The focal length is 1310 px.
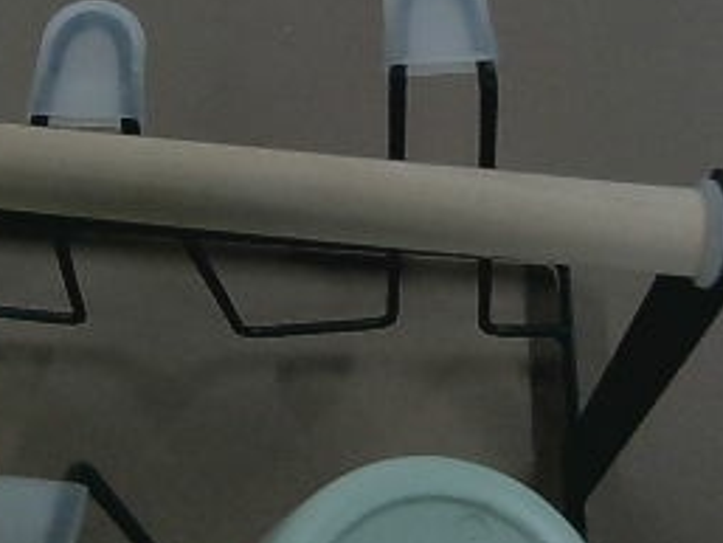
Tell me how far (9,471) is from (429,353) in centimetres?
12.1

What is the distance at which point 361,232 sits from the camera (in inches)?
8.10

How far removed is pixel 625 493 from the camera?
36.7 cm

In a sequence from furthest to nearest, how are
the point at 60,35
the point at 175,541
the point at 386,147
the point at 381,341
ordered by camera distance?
the point at 386,147 → the point at 381,341 → the point at 175,541 → the point at 60,35

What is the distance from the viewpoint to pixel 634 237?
20.2 centimetres

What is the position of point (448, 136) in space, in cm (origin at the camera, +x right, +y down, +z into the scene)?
(2.7, -4.2, 40.7)

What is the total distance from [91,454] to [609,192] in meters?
0.21

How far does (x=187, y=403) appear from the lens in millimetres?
372

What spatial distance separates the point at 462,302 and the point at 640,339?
0.426 ft

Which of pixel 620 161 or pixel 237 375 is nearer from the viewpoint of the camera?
pixel 237 375

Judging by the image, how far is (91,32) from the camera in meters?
0.24

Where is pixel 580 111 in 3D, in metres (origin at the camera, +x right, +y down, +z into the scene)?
(0.069, -0.051, 0.411)

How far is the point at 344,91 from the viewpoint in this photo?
413 millimetres

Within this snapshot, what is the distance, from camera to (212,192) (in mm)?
203

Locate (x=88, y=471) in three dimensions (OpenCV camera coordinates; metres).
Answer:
(-0.072, 0.052, 0.351)

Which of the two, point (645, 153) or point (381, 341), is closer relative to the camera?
point (381, 341)

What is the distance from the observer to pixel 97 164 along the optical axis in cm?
20.3

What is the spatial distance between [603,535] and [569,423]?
0.100ft

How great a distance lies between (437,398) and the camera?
37.5 centimetres

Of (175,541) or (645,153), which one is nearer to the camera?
(175,541)

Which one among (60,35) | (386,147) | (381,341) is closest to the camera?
(60,35)

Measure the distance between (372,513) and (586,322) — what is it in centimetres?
18.9
